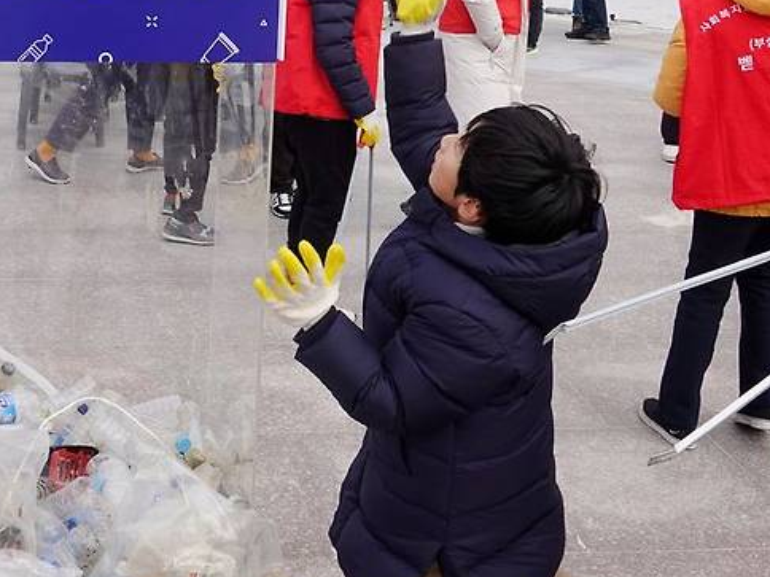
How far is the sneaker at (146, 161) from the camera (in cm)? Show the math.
Edges: (126, 165), (161, 160)
Real span across the line of sight: about 8.4 cm
Span in pixels = sqrt((161 - 126)^2 + (165 - 160)^2) = 35 px
Focal length: about 1010 px
Depth = focal length * real span / span in pixels = 1010 * 8.4 / 35 = 242.4 cm
